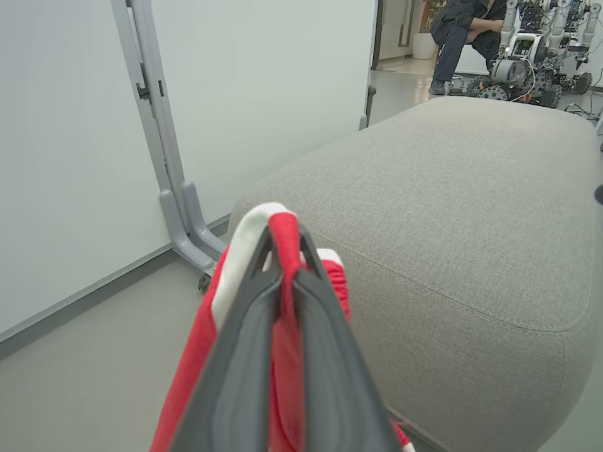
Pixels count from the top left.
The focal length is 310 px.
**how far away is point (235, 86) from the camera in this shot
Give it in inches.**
about 33.0 in

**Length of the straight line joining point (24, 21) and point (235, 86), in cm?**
about 48.1 cm

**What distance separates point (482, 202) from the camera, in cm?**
about 47.9 cm

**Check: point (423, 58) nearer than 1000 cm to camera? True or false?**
true

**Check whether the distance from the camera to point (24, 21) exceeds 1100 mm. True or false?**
false

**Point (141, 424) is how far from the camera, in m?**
about 0.535 m

